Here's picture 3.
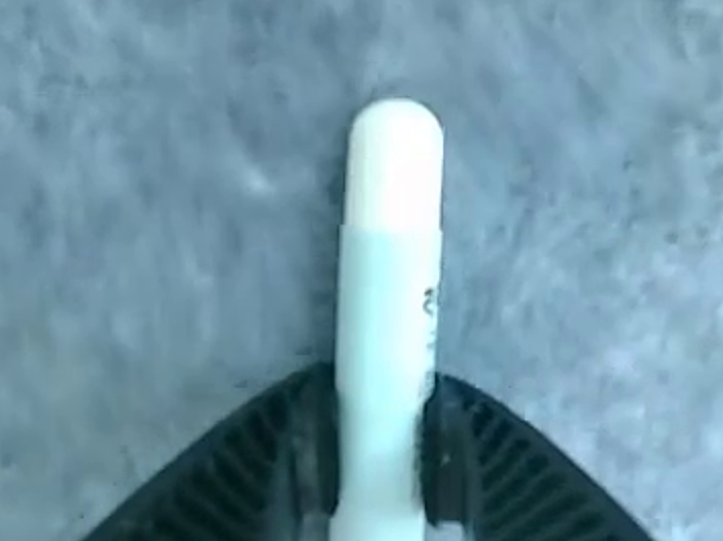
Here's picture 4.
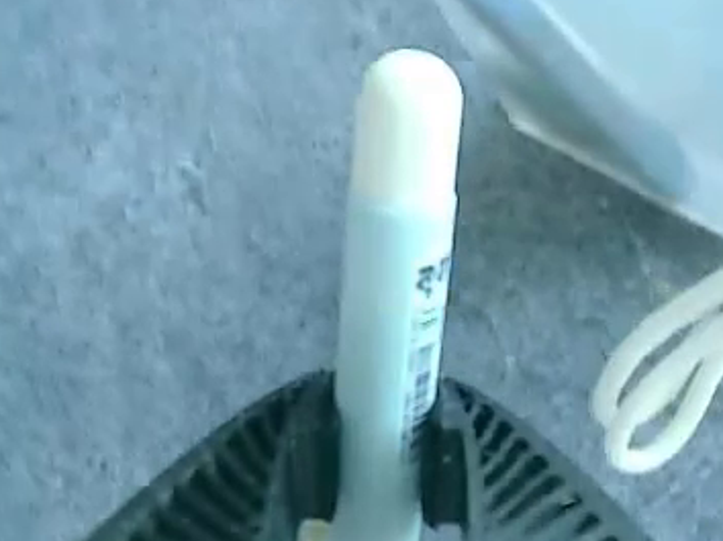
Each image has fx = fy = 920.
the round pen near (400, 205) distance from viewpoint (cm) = 10.1
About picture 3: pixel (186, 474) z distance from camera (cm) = 10.1
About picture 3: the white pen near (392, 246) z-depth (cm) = 10.7
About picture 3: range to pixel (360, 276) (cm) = 10.9
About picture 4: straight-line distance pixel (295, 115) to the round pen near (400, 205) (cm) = 24.5
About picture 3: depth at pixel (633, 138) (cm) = 10.9
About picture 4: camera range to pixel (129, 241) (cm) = 31.9
